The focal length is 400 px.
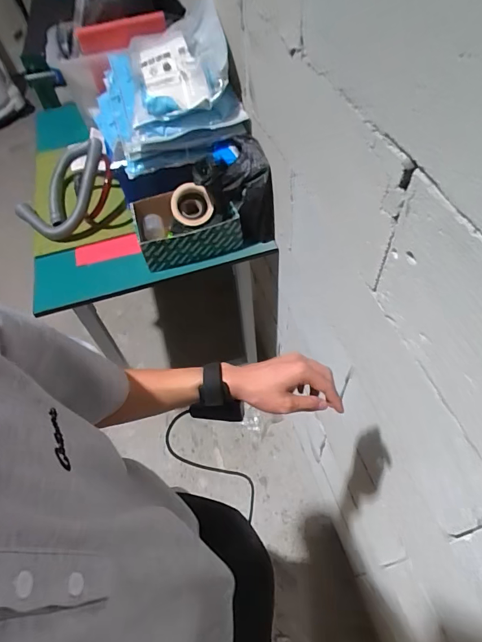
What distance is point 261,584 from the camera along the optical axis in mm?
477

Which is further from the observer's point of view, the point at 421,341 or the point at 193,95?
the point at 193,95

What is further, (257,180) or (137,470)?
(257,180)

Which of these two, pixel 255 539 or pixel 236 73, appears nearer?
pixel 255 539

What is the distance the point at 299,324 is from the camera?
109.1 centimetres

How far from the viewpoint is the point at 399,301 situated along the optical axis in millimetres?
516

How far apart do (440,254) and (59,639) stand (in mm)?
434

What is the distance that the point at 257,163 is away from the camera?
910 mm

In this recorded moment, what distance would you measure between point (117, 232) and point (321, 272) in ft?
1.83

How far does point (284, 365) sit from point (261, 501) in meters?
1.03

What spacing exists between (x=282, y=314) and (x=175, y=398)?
2.212ft

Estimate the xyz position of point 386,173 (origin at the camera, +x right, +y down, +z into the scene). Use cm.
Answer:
(16.8, -17.1, 46.5)

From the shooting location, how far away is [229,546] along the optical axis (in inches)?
19.76

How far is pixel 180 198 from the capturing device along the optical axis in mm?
1027

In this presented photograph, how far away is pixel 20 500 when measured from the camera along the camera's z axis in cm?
22.9

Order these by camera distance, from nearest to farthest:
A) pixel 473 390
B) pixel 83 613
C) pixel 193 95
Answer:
pixel 83 613, pixel 473 390, pixel 193 95

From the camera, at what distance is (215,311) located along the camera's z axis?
177.4 centimetres

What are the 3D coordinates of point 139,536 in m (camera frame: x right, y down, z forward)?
(-0.079, 0.168, 0.312)

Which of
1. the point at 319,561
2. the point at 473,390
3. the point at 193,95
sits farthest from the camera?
the point at 319,561

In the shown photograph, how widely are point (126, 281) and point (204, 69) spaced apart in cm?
53.2

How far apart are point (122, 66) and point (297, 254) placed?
2.283ft

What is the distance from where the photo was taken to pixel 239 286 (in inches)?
44.00

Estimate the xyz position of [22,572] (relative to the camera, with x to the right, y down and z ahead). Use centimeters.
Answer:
(-11.0, 12.6, 20.2)
